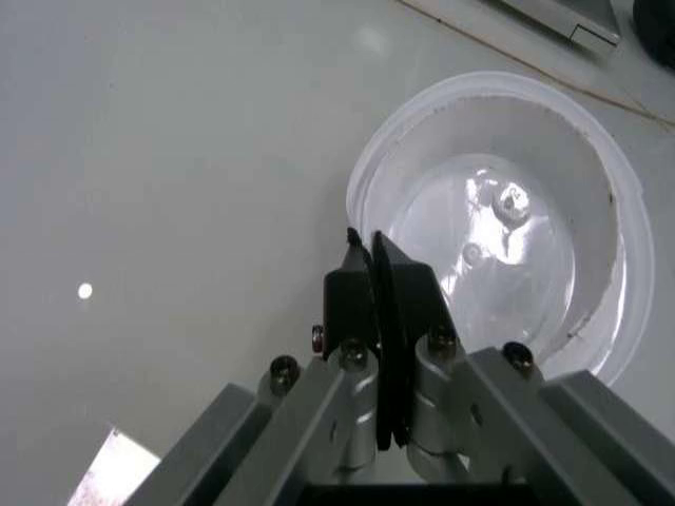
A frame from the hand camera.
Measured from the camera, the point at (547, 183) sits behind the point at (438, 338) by 0.078 metres.
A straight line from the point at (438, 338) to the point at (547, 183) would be 0.119 metres long.
